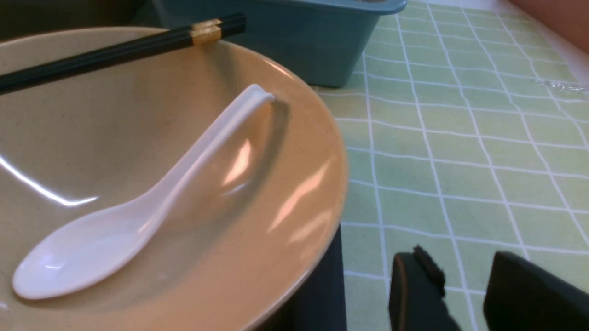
**Question:** Seen from the camera, which is farther off, point column 424, row 75 or the bowl at column 295, row 193? Tell me briefly.
**Answer:** Point column 424, row 75, I'd say.

**Question:** I'd like the distance from the camera to point column 254, row 67. (in millimeters) Tell me briefly.
**Answer:** About 242 mm.

**Question:** If you measured straight from point column 477, row 25 to the bowl at column 295, row 193 with a ruler, what would you get (millimeters)? Tell me briefly.
**Answer:** Just about 412 mm.

**Question:** What is the depth value of point column 477, row 25 (millimeters)? Tell me briefly.
**Answer:** Looks like 506 mm.

**Question:** Estimate the distance between the camera and point column 531, row 95. (in millimeters) Tell me briefly.
**Answer:** 400 mm from the camera.

**Question:** What is the depth value of point column 372, row 222 (millimeters)? Tell me briefly.
**Answer:** Roughly 273 mm from the viewpoint.

**Question:** Compare the depth of point column 176, row 147 and point column 542, row 91; which is closer to the camera? Tell me briefly.
**Answer:** Should be point column 176, row 147.

**Question:** How far is point column 531, row 95 to point column 542, row 91 (millimeters)? Answer in a sentence.
**Answer:** They're about 17 mm apart.

